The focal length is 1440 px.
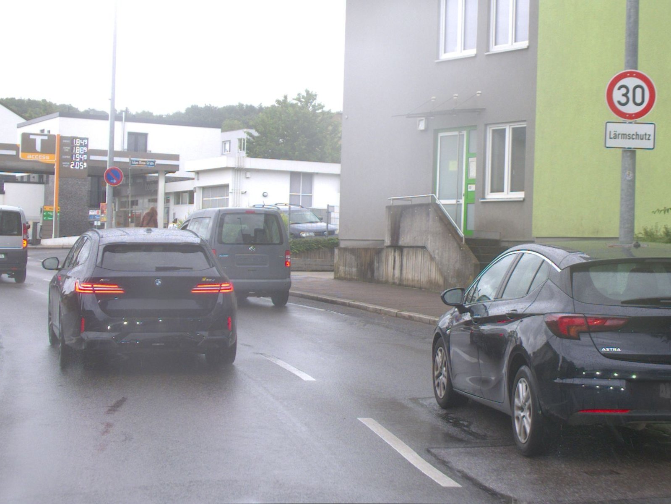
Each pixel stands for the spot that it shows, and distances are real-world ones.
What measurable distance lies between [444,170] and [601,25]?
8.32 metres

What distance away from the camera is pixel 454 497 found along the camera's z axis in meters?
8.31

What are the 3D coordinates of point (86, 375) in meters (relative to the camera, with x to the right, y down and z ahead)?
(-2.50, 1.23, 14.41)

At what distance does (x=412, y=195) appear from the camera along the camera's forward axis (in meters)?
34.2

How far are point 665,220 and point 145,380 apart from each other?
12292 mm

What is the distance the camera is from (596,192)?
25347 mm

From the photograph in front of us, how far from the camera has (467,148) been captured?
3274 centimetres

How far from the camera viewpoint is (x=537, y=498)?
837cm

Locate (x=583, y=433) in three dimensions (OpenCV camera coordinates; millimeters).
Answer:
(1515, 1102, 8808)

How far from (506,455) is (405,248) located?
2288cm

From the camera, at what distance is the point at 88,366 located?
14197 mm

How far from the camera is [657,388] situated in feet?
28.9

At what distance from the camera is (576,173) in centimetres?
2578

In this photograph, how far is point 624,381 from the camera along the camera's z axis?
28.7 ft

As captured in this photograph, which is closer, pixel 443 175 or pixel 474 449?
pixel 474 449

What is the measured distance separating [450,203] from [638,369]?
21.9m

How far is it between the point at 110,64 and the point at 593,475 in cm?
3727

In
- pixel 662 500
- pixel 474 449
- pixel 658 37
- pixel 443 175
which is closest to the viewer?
pixel 662 500

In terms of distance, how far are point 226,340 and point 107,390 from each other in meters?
1.39

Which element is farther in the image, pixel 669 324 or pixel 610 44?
pixel 610 44

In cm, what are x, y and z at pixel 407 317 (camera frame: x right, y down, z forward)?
(119, 107, 2354)

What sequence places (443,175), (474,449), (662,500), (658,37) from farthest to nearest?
(443,175), (658,37), (474,449), (662,500)

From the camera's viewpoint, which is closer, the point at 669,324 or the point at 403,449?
the point at 669,324
